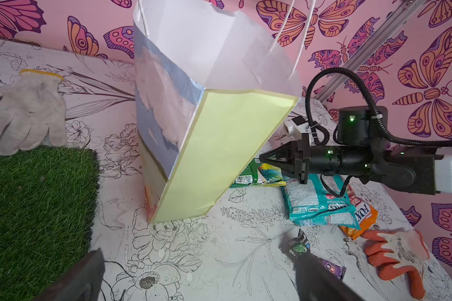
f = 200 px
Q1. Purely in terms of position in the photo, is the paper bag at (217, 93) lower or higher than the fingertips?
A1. higher

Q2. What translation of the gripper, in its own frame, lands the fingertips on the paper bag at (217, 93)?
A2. right: 2.0 centimetres, up: 5.3 centimetres, forward: 11.4 centimetres

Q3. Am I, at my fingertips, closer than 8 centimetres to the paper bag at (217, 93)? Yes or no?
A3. no

